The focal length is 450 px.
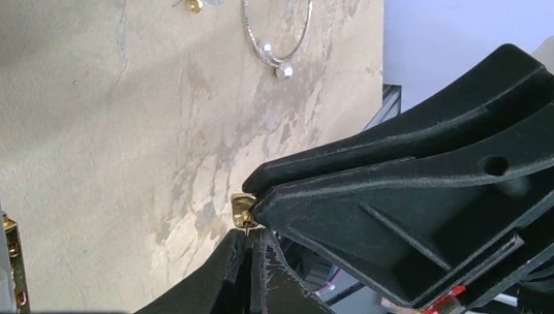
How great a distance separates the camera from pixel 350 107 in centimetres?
56.6

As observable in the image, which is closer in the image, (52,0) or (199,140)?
(52,0)

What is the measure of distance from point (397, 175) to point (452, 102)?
0.05 metres

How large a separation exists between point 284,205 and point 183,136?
18.1cm

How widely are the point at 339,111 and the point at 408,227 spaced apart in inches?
15.33

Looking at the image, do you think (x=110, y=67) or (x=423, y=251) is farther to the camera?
(x=110, y=67)

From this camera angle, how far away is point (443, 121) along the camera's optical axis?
0.16 meters

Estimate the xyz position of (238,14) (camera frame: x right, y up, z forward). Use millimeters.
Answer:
(-29, 106, 334)

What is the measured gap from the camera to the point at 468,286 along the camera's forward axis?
0.17m

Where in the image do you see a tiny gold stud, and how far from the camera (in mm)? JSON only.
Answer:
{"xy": [243, 212], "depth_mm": 147}

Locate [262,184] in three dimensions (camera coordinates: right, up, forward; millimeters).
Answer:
(-5, -10, 155)

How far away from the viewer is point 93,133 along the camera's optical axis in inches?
9.58

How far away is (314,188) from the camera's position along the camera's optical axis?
14.2 centimetres

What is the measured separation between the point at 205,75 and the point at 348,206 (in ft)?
0.65

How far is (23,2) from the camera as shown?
0.651 ft

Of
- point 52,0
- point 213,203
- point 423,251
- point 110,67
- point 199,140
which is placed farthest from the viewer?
point 213,203

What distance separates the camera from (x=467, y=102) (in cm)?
16.7

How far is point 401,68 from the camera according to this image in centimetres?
68.6
